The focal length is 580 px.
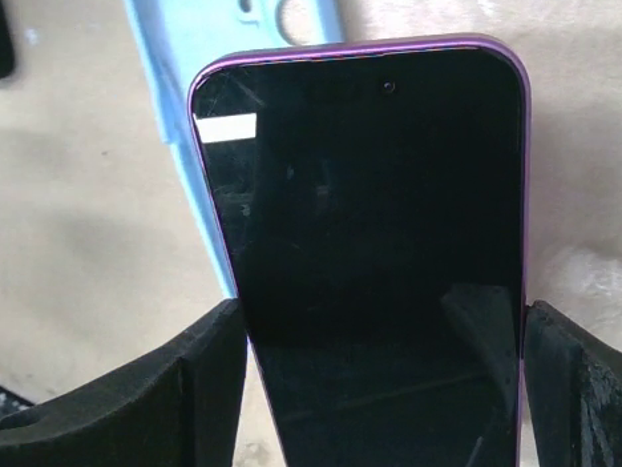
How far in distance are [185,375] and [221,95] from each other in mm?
58

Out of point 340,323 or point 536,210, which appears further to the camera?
point 536,210

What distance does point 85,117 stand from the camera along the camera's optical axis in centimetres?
25.8

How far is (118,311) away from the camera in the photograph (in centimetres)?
30.1

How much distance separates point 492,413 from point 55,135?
0.22 meters

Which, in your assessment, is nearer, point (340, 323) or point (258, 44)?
point (340, 323)

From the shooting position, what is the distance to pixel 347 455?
0.16 metres

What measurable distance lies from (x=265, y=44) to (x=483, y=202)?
104 mm

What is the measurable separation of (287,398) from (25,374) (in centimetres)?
28.6

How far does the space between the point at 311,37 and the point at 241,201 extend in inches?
2.98

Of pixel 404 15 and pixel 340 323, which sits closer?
pixel 340 323

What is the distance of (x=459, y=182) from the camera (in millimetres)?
122

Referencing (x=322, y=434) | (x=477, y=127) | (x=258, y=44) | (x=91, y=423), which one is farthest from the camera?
(x=258, y=44)

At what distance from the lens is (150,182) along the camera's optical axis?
25.2 cm

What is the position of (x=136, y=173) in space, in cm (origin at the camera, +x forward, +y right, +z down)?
(25.4, -7.2, -2.5)

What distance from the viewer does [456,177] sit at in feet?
0.40

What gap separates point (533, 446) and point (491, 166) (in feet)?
0.42

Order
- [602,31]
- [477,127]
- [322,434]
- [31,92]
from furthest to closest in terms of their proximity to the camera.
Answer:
1. [31,92]
2. [322,434]
3. [602,31]
4. [477,127]

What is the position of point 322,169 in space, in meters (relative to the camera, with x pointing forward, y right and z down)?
(0.127, 0.003, -0.014)

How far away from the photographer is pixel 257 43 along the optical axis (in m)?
0.20

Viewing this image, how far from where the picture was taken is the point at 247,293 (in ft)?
0.47

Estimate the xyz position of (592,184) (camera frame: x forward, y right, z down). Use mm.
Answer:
(153, 79, -14)

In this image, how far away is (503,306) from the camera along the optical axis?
133mm
